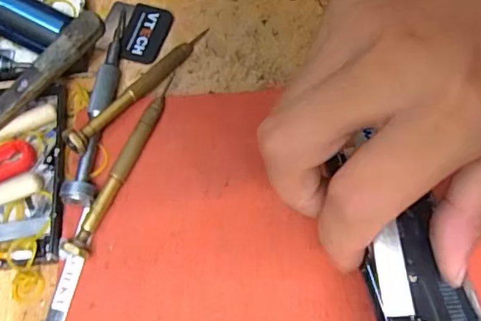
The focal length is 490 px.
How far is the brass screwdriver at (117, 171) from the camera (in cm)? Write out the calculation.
Edges: (174, 77), (66, 253)
Real span across the line of sight ≈ 10.8 cm
Span in pixels = √((174 − 66)² + (253 − 77)²) = 206 px
Depth = focal length × real span / span in pixels = 490 × 10.8 / 206 = 25.7 cm
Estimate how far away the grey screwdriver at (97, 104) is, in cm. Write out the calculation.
Edges: (125, 11), (65, 202)
Real span across the line of sight ≈ 11.3 cm
Span in pixels = √((125 − 65)² + (202 − 11)²) = 200 px
Depth = focal length × real span / span in pixels = 490 × 11.3 / 200 = 27.7 cm
